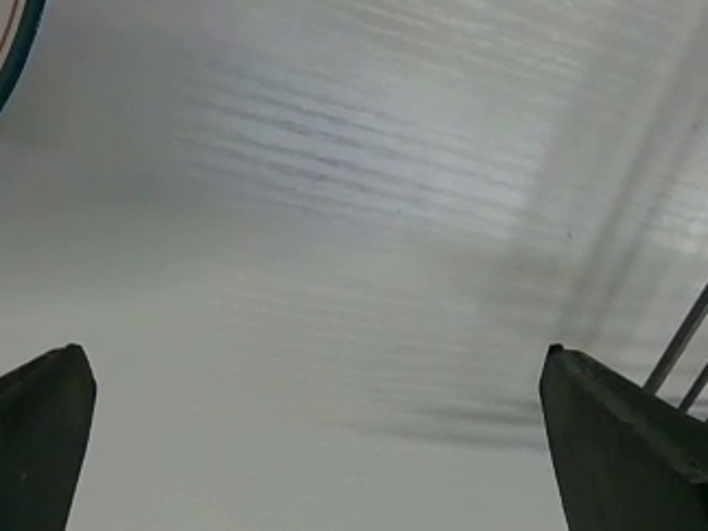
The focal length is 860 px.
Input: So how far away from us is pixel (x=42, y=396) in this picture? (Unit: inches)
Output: 5.0
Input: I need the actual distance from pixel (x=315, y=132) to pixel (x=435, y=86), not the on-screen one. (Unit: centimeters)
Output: 2.6
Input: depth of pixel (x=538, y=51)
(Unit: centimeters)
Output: 17.3
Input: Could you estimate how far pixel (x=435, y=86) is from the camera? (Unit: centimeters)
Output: 17.4
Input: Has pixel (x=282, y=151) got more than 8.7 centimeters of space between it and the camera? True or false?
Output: true
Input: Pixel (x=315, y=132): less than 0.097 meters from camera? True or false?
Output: false
